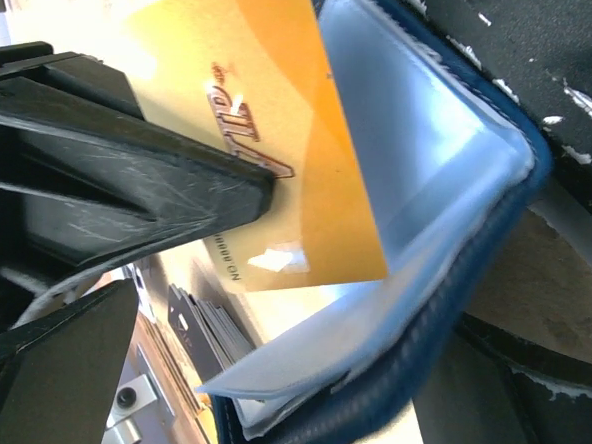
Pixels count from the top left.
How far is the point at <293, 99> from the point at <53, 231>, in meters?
Straight line: 0.091 m.

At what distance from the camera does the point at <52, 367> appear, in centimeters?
About 9.2 cm from the camera.

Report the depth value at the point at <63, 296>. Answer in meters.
0.145 m from the camera.

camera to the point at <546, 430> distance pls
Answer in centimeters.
Close to 6.4 cm.

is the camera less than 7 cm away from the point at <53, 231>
no

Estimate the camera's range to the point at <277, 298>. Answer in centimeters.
22.9 cm, roughly.

